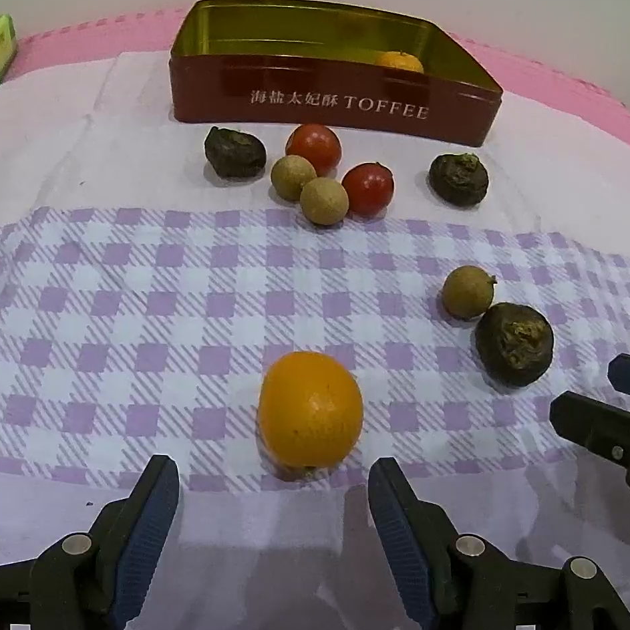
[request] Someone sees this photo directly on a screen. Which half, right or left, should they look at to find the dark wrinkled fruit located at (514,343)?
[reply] right
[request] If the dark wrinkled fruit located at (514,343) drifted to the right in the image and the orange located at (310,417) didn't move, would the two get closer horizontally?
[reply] no
